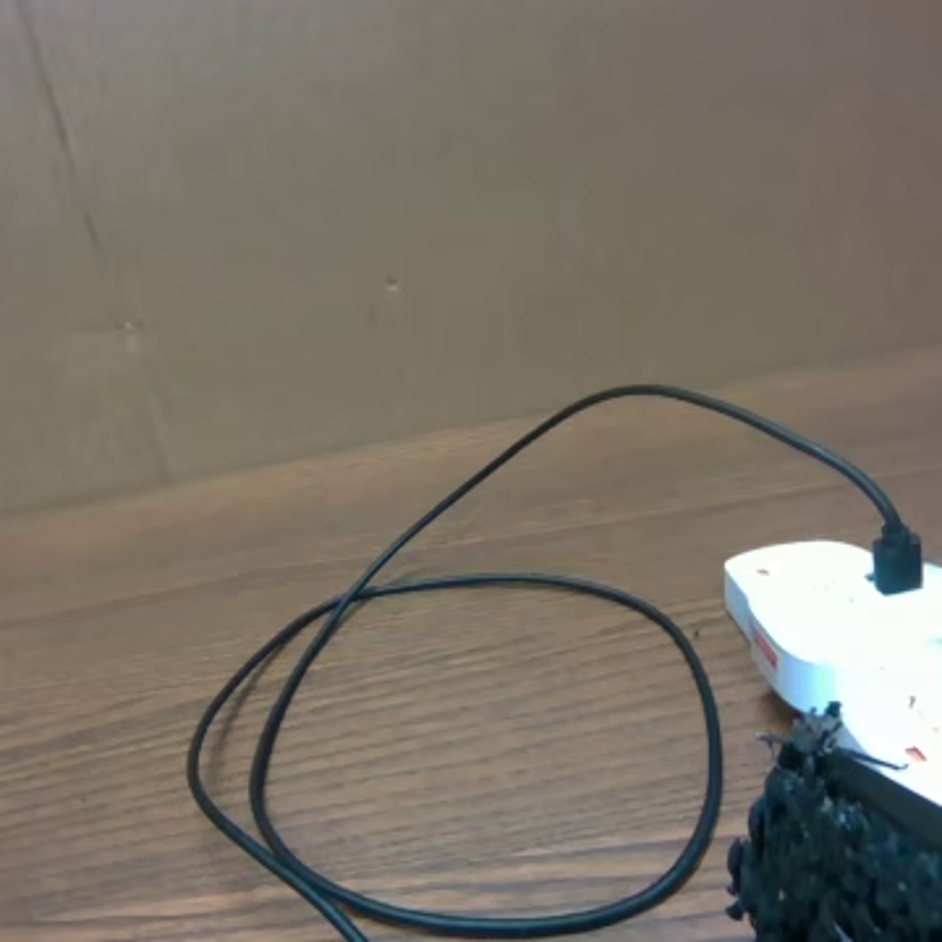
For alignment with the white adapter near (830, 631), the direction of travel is right.
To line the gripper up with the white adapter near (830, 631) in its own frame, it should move 162 mm to the right and 101 mm down.
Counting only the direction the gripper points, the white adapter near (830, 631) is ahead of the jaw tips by 170 mm.
